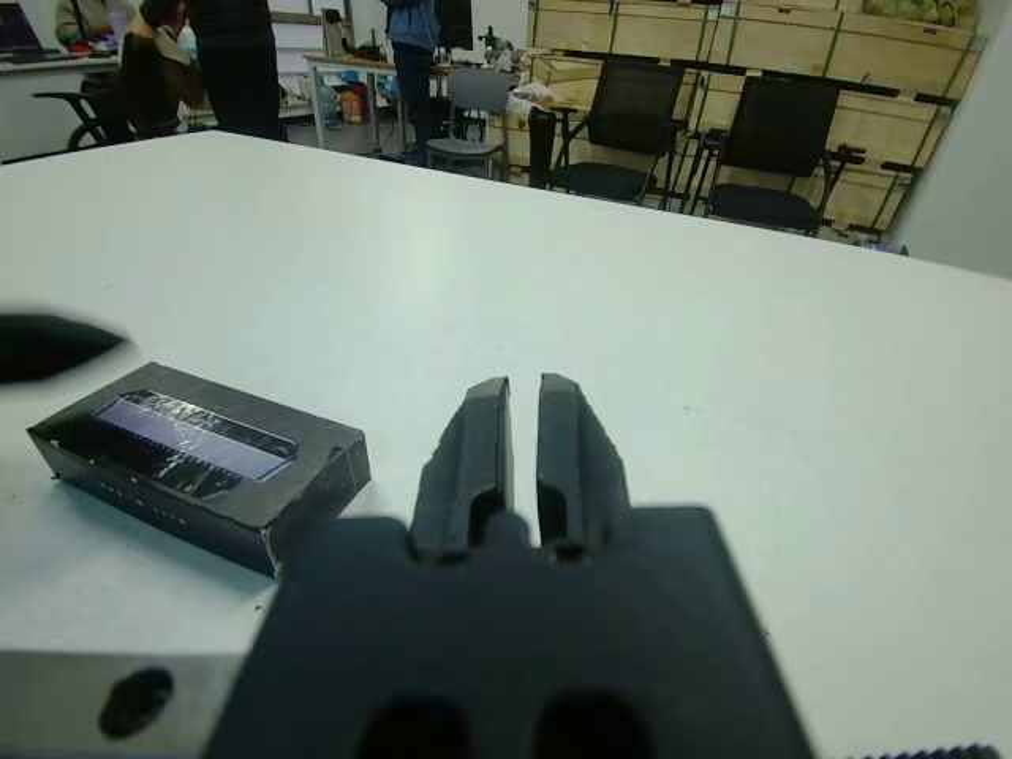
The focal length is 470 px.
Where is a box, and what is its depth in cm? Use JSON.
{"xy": [223, 467], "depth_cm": 16.3}
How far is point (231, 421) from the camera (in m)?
0.18
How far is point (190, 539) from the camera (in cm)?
16.4
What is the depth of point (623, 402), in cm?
25.7
